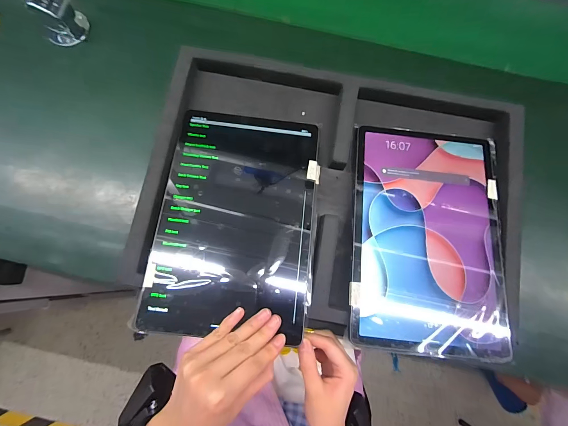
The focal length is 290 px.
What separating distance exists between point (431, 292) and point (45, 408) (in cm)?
146.9

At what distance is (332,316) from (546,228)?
311 mm

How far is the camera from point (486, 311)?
12.31 inches

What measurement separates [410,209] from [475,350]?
0.160 m

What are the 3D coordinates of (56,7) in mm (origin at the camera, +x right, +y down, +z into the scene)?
(-277, -250, 350)

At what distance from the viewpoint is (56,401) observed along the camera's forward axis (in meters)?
1.099

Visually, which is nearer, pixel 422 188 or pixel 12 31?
pixel 422 188

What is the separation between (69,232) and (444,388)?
116.3cm

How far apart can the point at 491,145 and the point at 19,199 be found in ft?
1.951

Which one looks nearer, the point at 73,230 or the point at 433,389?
the point at 73,230

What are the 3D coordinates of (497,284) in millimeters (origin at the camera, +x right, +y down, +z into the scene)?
(239, 80, 322)

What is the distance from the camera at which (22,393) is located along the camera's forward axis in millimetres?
1103

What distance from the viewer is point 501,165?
1.176 ft

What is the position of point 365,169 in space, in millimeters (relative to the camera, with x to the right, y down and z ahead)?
(99, -52, 351)

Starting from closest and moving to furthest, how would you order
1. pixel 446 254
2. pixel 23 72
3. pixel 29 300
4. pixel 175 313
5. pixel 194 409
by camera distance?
pixel 194 409, pixel 175 313, pixel 446 254, pixel 23 72, pixel 29 300

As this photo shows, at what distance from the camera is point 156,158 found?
322mm

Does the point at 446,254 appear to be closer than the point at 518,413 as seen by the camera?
Yes

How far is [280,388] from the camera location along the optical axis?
45.4cm

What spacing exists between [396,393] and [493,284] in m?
0.861

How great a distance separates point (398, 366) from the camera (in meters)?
1.002

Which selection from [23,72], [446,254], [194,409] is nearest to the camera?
[194,409]

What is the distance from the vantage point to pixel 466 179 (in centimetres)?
35.7

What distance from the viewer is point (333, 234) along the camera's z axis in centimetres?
32.1
